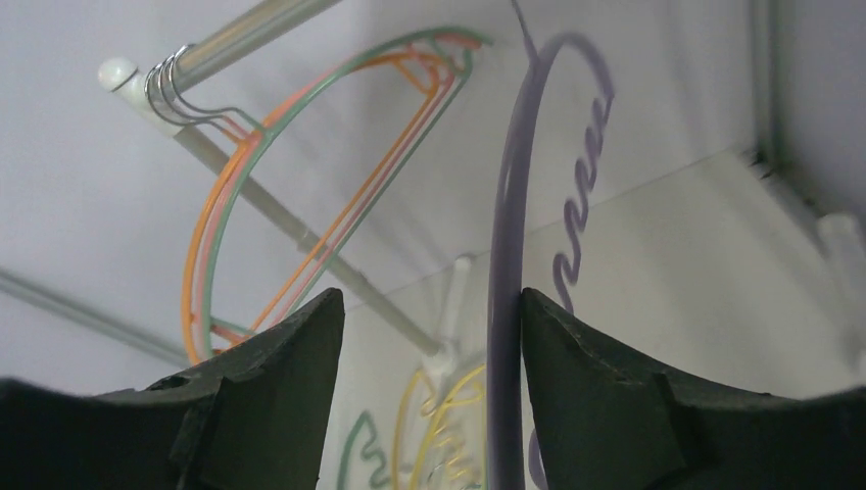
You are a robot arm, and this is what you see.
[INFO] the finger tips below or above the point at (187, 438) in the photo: above
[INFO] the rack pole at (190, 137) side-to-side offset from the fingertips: left: 20.1 cm
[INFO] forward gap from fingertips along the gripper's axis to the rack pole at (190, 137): 21.5 cm
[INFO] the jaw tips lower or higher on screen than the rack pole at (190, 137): lower
